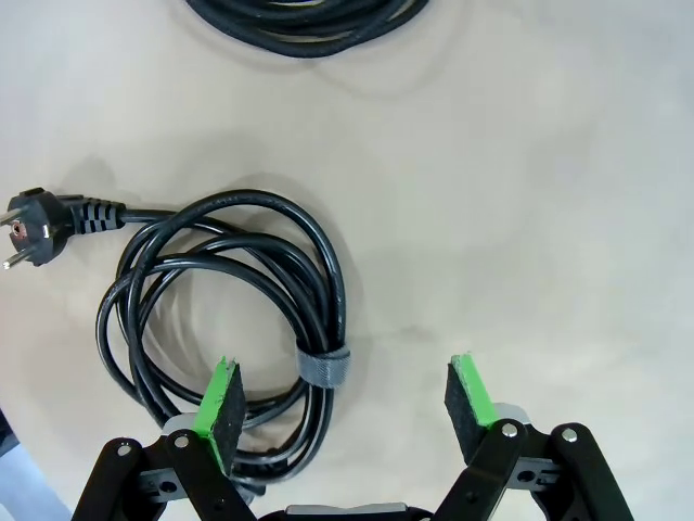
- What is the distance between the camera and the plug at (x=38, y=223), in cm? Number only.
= 13.4
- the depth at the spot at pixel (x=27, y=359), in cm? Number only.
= 18.7
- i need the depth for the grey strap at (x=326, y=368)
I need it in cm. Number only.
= 14.8
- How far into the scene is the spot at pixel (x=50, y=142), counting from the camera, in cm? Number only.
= 15.3
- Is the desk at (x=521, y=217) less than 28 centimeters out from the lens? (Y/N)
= Y.
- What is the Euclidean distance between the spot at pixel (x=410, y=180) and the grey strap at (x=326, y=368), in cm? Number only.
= 8.0
